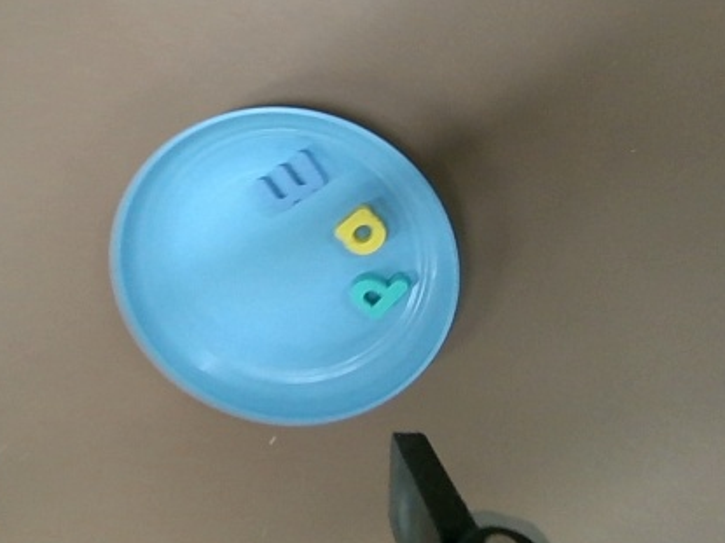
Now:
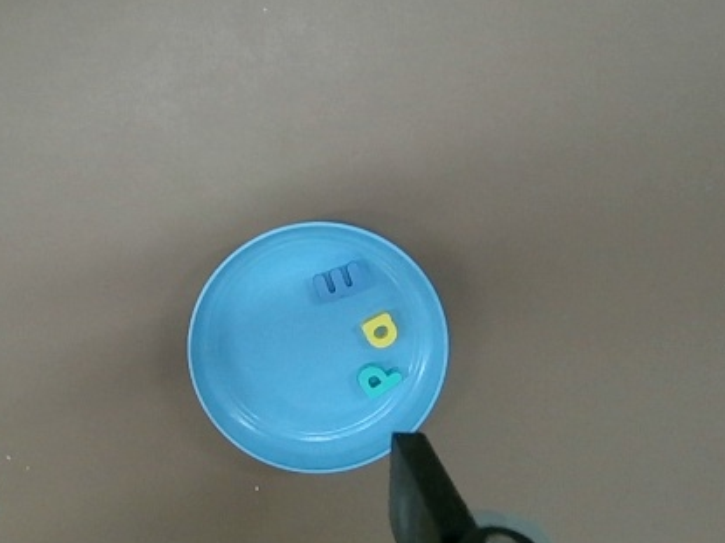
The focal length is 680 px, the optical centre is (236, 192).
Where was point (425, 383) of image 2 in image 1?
[440, 289]
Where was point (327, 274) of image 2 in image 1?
[273, 175]
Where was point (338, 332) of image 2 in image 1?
[308, 243]
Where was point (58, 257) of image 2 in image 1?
out of view
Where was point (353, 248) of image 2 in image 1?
[299, 134]
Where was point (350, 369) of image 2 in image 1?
[337, 286]
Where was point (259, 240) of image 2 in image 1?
[163, 153]
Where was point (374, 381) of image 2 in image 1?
[372, 297]
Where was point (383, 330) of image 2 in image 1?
[365, 231]
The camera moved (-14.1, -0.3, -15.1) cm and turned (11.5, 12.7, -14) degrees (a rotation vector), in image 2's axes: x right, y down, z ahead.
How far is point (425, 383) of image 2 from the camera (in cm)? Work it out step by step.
Match in image 1: (440, 289)
Lens distortion: small
Without the rotation = (440, 289) rotated by (-11.5, -12.7, 14) degrees = (245, 457)
Disparity in x = 245 - 425 = -180 px
Pixels from centre = 245 - 236 = 9 px
Depth = (focal length * move right - pixels from centre * move ahead) / disparity = (680 * (-14.1) - 9 * (-15.1)) / (-180) = (-9588 - (-135.9)) / (-180) = -9452.1 / (-180) = 52.5 cm
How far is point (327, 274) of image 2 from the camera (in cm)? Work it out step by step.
Match in image 1: (273, 175)
Lens distortion: small
Without the rotation = (273, 175) rotated by (-11.5, -12.7, 14) degrees = (108, 304)
Disparity in x = 108 - 327 = -219 px
Pixels from centre = 108 - 236 = -128 px
Depth = (focal length * move right - pixels from centre * move ahead) / disparity = (680 * (-14.1) - (-128) * (-15.1)) / (-219) = (-9588 - 1932.8) / (-219) = -11520.8 / (-219) = 52.6 cm
